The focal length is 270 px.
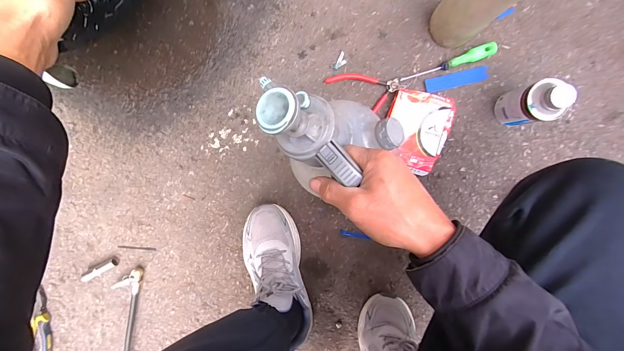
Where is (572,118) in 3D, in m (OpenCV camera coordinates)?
(0.490, -0.106, 0.526)

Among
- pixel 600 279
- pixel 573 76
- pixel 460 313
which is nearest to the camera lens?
pixel 460 313

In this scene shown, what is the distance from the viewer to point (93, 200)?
59.1 cm

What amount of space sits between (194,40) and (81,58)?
0.801 ft

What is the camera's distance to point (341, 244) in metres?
0.574

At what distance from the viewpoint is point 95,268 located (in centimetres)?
58.8

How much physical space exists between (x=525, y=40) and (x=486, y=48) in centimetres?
8.5

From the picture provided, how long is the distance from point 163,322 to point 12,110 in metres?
0.560

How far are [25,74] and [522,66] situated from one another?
71.9 cm

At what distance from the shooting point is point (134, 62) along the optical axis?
564 millimetres

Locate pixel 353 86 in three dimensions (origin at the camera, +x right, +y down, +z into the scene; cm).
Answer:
(8.2, -17.6, 54.9)

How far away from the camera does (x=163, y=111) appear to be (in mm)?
569

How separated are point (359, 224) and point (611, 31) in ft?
2.095

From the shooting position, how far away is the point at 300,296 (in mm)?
482

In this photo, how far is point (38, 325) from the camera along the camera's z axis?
1.958ft

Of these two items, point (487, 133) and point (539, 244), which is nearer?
point (539, 244)

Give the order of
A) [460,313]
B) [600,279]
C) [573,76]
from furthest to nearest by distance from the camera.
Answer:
[573,76]
[600,279]
[460,313]

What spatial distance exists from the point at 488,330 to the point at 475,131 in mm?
421

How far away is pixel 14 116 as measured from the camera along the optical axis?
0.205 m

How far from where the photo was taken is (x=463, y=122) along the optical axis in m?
0.543

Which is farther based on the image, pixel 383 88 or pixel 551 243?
pixel 383 88

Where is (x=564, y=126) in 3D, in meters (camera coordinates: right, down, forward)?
(0.478, -0.092, 0.529)

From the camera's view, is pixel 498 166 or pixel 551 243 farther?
pixel 498 166
